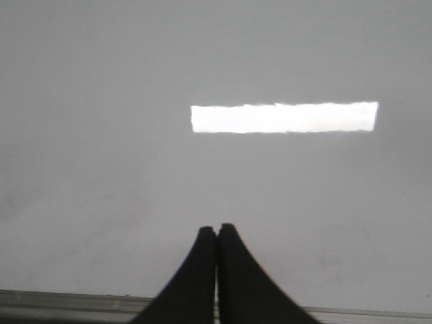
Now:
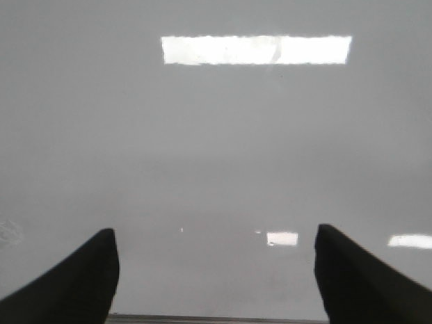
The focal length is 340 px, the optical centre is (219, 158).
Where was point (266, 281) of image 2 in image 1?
[317, 260]
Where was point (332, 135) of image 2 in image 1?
[386, 94]
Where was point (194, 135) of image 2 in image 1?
[229, 96]
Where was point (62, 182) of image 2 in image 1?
[86, 145]
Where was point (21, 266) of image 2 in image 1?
[29, 236]
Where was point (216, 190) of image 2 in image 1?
[253, 152]
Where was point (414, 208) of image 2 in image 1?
out of view
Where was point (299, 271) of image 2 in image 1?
[360, 248]
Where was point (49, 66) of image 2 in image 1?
[86, 37]
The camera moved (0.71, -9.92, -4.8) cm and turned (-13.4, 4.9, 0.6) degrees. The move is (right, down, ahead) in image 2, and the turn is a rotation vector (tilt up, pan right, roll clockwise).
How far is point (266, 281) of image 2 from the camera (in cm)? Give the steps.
In image 1: (317, 260)
Lens distortion: small
Without the rotation = (317, 260) rotated by (13.4, -4.9, -0.6) degrees = (283, 176)
Shift in y = 176 - 281 = -105 px
Pixels from centre = 176 - 158 = 18 px
Depth = (focal length * move down - pixels from centre * move ahead) / shift = (340 * (-9.92) - 18 * (-4.8)) / (-105) = (-3372.8 - (-86.4)) / (-105) = -3286.4 / (-105) = 31.3 cm
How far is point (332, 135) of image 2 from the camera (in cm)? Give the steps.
In image 1: (386, 94)
Lens distortion: small
Without the rotation = (386, 94) rotated by (13.4, -4.9, -0.6) degrees = (361, 9)
Shift in y = 9 - 135 = -126 px
Pixels from centre = 9 - 158 = -149 px
Depth = (focal length * move down - pixels from centre * move ahead) / shift = (340 * (-9.92) - (-149) * (-4.8)) / (-126) = (-3372.8 - 715.2) / (-126) = -4088 / (-126) = 32.4 cm
